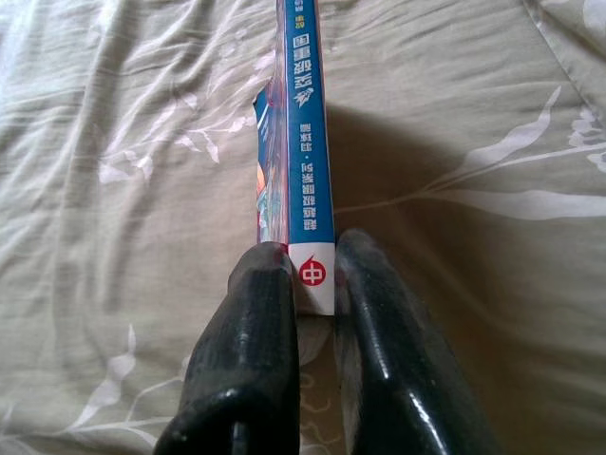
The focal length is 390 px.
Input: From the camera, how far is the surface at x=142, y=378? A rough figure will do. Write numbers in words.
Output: Twenty-three centimetres
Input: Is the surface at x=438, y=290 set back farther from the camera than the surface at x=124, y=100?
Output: No
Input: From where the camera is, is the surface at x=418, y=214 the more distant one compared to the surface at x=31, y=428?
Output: No
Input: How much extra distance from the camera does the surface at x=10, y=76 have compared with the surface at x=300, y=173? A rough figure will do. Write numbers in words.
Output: Thirty-two centimetres
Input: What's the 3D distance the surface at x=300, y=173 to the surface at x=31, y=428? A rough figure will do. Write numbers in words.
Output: Twenty-seven centimetres
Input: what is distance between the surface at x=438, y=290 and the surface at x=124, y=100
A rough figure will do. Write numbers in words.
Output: Thirty-one centimetres
